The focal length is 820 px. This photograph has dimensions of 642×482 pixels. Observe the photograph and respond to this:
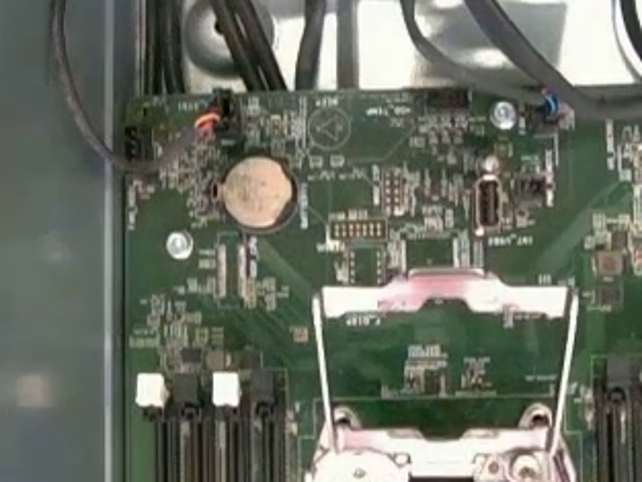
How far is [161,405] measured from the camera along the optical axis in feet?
0.734

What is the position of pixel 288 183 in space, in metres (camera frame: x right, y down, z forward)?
(-0.009, -0.016, 0.233)

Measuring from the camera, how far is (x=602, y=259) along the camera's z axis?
0.224 m

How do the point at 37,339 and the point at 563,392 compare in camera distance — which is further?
the point at 563,392

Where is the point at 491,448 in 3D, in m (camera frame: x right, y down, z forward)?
(0.047, 0.057, 0.220)

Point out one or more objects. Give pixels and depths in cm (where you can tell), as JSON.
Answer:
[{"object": "cover", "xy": [450, 298]}, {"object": "round battery", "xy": [261, 191], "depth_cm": 23.4}]

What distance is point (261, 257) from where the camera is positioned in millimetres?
239

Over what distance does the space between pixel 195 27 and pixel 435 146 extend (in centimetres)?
8.7

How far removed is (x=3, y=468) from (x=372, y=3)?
16.6cm

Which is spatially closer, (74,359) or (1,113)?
(1,113)

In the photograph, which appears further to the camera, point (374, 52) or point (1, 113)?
point (374, 52)

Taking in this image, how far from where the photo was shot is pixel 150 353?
0.791ft

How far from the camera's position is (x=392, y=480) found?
0.738 ft

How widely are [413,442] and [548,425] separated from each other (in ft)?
0.127

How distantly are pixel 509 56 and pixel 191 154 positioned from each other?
0.327ft

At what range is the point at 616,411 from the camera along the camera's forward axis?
22.0 cm

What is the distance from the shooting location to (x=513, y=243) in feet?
0.754

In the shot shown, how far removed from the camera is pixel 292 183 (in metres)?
0.234
